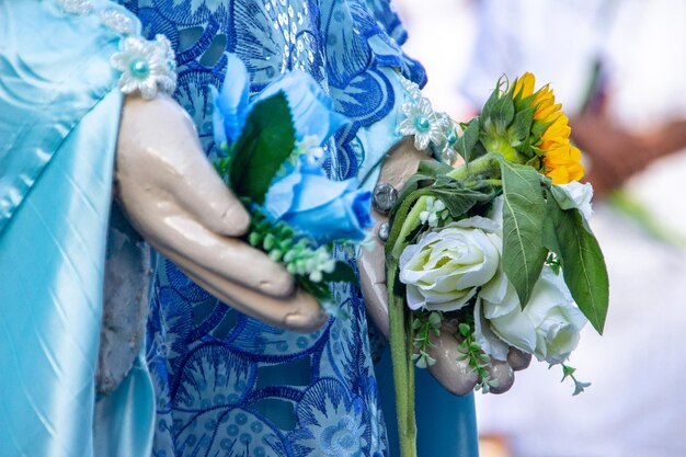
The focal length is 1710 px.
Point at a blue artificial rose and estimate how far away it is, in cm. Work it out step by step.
Pixel: (297, 96)
Opposite edges: (213, 96), (346, 118)
Size in the image = √((346 - 213)² + (118 - 96)²) = 135 px
Physical size ≈ 8.3 cm
Distance = focal length × physical size / size in the image = 1710 × 8.3 / 135 = 105.1 cm
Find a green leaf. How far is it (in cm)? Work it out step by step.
Pixel: (523, 228)
Opposite edges: (521, 166), (525, 305)
Size in the image = √((525 - 521)² + (305 - 166)²) = 139 px
Physical size ≈ 9.4 cm
Distance = focal length × physical size / size in the image = 1710 × 9.4 / 139 = 115.6 cm
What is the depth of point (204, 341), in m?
1.236
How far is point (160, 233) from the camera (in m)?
1.027
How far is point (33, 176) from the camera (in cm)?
105.1
